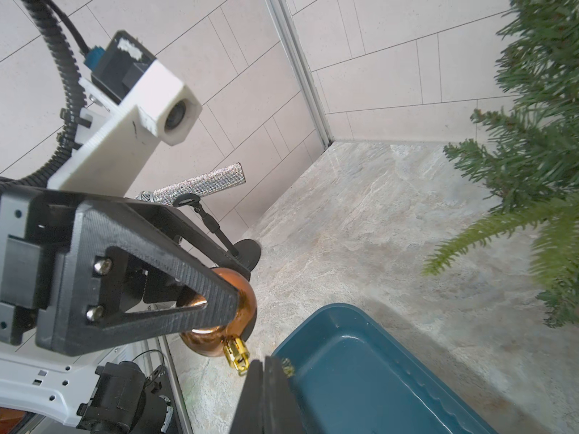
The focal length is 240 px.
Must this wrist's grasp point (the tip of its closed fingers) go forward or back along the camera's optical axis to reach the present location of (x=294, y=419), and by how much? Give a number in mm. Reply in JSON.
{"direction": "back", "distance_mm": 30}

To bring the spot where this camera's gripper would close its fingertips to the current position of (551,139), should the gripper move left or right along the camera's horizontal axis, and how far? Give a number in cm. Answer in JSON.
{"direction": "right", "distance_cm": 18.8}

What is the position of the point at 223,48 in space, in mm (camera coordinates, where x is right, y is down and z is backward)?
(-169, -392, -613)

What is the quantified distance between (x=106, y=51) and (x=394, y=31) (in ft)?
1.845

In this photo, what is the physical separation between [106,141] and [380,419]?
1.251 feet

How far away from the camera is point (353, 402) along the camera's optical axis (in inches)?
12.57

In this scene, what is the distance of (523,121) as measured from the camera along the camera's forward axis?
0.195 meters

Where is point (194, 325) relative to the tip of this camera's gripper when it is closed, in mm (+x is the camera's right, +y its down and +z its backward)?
(-38, -4, -25)

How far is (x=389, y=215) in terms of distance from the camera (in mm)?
508

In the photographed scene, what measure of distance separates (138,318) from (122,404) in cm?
34.9

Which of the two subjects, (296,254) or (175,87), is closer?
(175,87)

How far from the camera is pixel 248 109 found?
2.255 ft

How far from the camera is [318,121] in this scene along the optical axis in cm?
81.1

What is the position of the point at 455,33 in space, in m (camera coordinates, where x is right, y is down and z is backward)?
(0.278, -0.290, -0.466)

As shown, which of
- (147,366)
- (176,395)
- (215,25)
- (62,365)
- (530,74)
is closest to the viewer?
(530,74)

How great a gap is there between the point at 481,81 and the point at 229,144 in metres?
0.549

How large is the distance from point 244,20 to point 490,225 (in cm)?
68.4

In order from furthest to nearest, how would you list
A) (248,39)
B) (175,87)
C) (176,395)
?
(248,39), (176,395), (175,87)

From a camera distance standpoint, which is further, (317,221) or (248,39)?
(248,39)

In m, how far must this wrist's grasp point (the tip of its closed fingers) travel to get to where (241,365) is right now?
0.036

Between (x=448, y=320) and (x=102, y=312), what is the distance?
1.286 feet

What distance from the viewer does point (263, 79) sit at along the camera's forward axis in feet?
2.262

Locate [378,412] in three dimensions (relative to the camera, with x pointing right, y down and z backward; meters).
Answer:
(0.108, 0.226, -0.303)

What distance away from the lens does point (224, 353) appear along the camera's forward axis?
0.407 ft

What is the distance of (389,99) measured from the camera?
628 millimetres

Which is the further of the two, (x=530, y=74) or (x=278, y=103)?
(x=278, y=103)

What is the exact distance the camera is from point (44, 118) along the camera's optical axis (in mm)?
449
